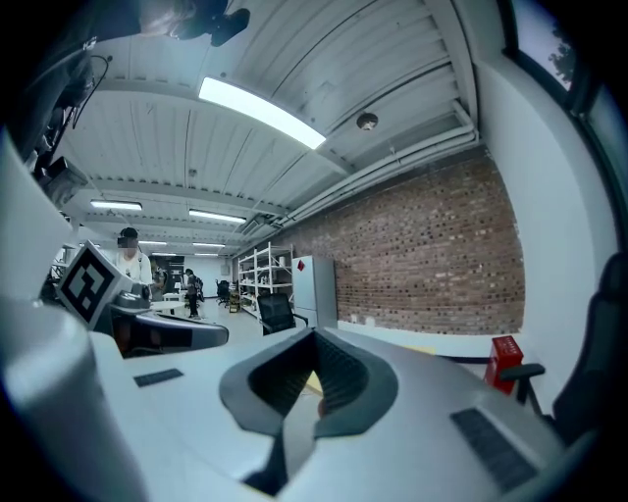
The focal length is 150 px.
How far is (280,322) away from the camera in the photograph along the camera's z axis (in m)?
1.819

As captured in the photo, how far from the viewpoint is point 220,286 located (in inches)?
190.03

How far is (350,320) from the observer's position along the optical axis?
224.0cm

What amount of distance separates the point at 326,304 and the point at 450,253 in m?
1.805

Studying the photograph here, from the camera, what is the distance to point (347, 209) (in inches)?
94.74

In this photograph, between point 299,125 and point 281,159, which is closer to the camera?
point 299,125

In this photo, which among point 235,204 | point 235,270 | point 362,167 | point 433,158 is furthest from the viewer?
point 235,270

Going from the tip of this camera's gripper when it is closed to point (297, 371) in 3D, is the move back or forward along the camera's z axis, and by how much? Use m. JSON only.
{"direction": "back", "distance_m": 0.023}

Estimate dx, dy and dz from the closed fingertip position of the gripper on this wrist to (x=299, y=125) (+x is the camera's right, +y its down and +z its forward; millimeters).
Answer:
(-137, -1158, 953)

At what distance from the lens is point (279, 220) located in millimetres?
3406

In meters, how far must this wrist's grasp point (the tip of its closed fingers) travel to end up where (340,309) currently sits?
2.503

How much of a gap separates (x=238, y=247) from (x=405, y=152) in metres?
5.022

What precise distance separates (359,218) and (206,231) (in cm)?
441.0

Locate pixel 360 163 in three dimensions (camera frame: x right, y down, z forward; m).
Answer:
(0.683, -1.380, 2.040)

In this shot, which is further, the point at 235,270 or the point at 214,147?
the point at 235,270

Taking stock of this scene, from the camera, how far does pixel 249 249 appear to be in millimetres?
4712

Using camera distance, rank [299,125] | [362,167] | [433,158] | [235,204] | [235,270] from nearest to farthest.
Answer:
[299,125] → [433,158] → [362,167] → [235,204] → [235,270]

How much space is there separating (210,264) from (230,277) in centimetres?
88.9

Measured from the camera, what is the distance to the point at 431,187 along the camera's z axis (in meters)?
1.478

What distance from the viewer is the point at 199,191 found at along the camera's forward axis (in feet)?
7.020

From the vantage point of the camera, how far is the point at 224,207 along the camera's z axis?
2938 mm

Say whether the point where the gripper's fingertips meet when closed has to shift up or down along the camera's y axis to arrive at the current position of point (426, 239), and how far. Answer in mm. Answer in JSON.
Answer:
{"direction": "up", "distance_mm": 207}

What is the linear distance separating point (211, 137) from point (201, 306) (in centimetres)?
559.7

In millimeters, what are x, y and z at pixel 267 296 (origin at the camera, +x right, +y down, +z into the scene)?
(-651, 588, 1881)

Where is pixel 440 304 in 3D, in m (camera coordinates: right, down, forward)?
(1.426, 0.599, 1.367)

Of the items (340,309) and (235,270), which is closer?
(340,309)

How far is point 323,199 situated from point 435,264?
1.888 meters
